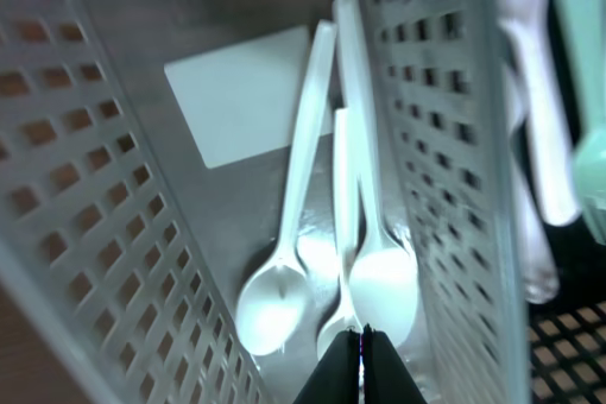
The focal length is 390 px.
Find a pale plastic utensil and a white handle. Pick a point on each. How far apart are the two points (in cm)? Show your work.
Pale plastic utensil: pixel (276, 295), depth ≈ 20.3 cm
White handle: pixel (548, 136), depth ≈ 18.4 cm
Gap across the image ≈ 15.6 cm
Depth gap = 20.3 - 18.4 = 1.9 cm
Distance = √(gap across the image² + depth gap²) = √(15.6² + 1.9²) = 15.7 cm
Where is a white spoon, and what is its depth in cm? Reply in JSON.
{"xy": [537, 262], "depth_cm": 21.8}
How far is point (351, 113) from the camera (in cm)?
16.9
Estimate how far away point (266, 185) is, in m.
0.181
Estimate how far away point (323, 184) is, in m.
0.185
